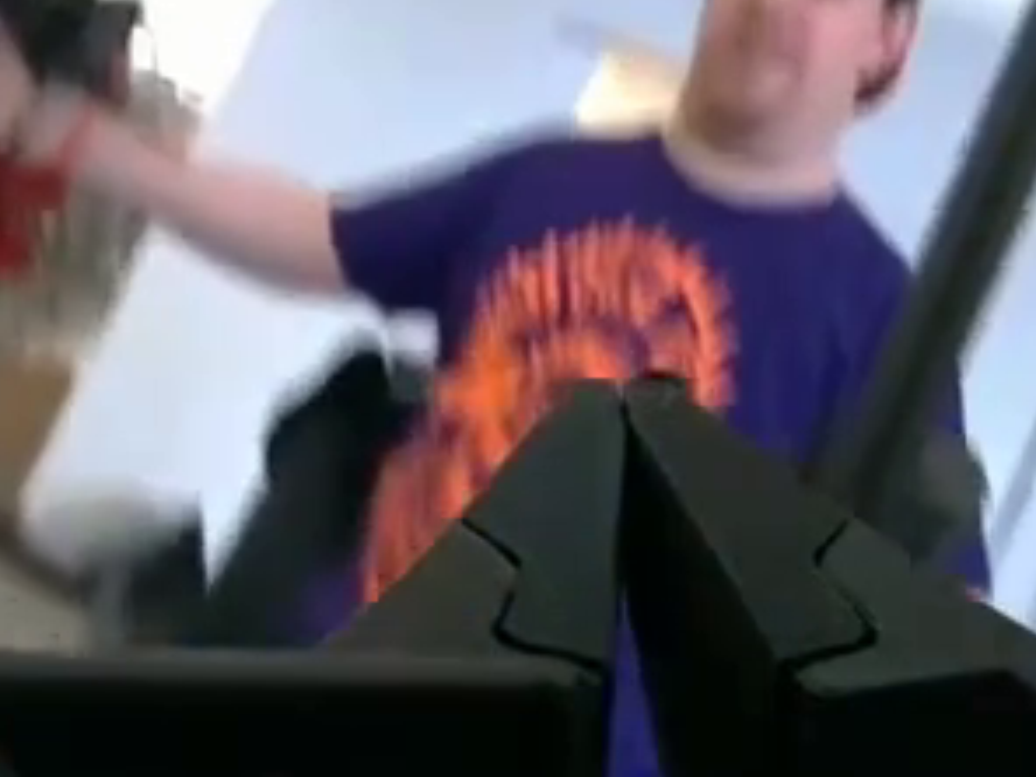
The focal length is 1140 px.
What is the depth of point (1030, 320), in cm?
305.7
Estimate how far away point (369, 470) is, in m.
1.508
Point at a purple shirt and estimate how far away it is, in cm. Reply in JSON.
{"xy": [593, 274], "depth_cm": 97.4}
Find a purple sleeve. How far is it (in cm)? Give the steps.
Location: (404, 229)
Edge pixels: (424, 176), (454, 277)
Span in pixels = √((454 − 424)² + (277 − 176)²) = 105 px
Real span ≈ 10.5 cm
Depth = focal length × real span ÷ span in pixels = 1140 × 10.5 ÷ 105 = 114.0 cm
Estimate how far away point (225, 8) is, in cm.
369.4
